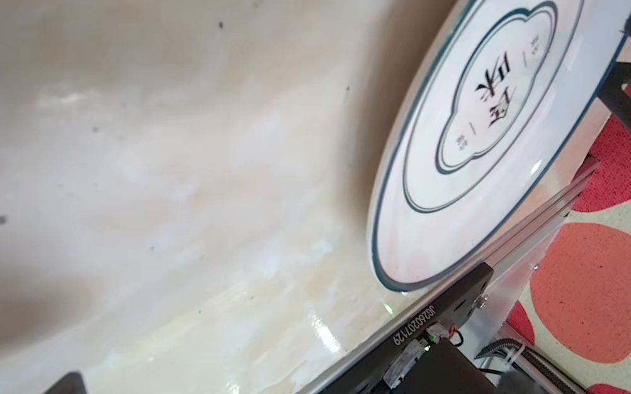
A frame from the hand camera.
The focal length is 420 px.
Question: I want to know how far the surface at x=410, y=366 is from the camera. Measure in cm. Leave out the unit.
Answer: 30.3

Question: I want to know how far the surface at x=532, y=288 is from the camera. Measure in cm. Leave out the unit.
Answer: 60.4

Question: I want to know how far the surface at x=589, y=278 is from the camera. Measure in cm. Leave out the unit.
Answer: 53.8

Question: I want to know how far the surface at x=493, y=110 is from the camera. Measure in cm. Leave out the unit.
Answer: 19.2

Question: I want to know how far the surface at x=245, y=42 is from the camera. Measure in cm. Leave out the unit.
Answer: 9.1

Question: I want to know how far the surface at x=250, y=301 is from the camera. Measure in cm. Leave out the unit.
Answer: 15.5

